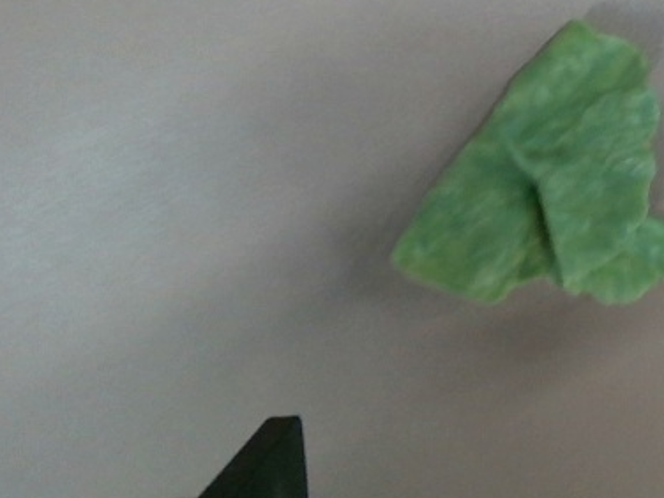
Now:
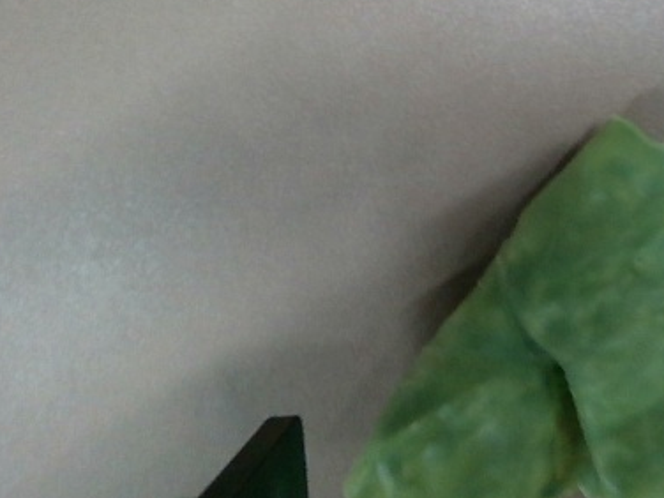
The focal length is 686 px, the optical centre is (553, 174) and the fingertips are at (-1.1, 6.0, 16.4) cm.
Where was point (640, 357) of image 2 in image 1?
[586, 178]
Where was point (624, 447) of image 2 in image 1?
[574, 238]
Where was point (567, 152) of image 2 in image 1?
[544, 43]
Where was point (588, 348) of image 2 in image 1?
[552, 170]
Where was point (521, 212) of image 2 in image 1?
[511, 81]
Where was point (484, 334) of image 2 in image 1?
[485, 160]
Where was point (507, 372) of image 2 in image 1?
[500, 186]
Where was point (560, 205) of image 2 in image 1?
[537, 73]
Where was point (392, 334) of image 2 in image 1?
[422, 167]
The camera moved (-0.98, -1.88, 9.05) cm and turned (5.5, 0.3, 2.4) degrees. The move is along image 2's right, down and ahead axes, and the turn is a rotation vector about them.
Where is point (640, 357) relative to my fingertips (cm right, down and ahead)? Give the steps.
In image 1: (586, 178)
Lens distortion: small
Corrected for the turn = (586, 178) rotated by (-5.5, -0.3, -2.4) degrees = (584, 243)
Parallax in y = 243 − 357 = -114 px
Pixels from centre = 243 − 174 = 69 px
Depth = (focal length × move down − pixels from centre × move ahead) ÷ parallax = (686 × (-1.88) − 69 × 9.05) ÷ (-114) = (-1289.68 − 624.45) ÷ (-114) = -1914.13 ÷ (-114) = 16.8 cm
Right of the camera = (x − centre x) × depth ÷ focal length = (640 − 553) × 16.8 ÷ 686 = 2.1 cm
Down from the camera = (y − centre y) × depth ÷ focal length = (357 − 174) × 16.8 ÷ 686 = 4.5 cm
Offset = (right, down, depth) − fingertips = (2.1, 4.5, 16.8) − (-1.1, 6.0, 16.4) = (3.2, -1.5, 0.4) cm
Between the fingers? maybe
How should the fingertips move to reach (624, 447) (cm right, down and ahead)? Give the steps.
In image 1: (574, 238)
Lens distortion: small
Corrected for the turn = (574, 238) rotated by (-5.5, -0.3, -2.4) degrees = (575, 304)
Parallax in y = 304 − 447 = -143 px
Pixels from centre = 304 − 174 = 130 px
Depth = (focal length × move down − pixels from centre × move ahead) ÷ parallax = (686 × (-1.88) − 130 × 9.05) ÷ (-143) = (-1289.68 − 1176.5) ÷ (-143) = -2466.18 ÷ (-143) = 17.2 cm
Right of the camera = (x − centre x) × depth ÷ focal length = (624 − 553) × 17.2 ÷ 686 = 1.8 cm
Down from the camera = (y − centre y) × depth ÷ focal length = (447 − 174) × 17.2 ÷ 686 = 6.8 cm
Offset = (right, down, depth) − fingertips = (1.8, 6.8, 17.2) − (-1.1, 6.0, 16.4) = (2.9, 0.8, 0.8) cm
Between the fingers? maybe
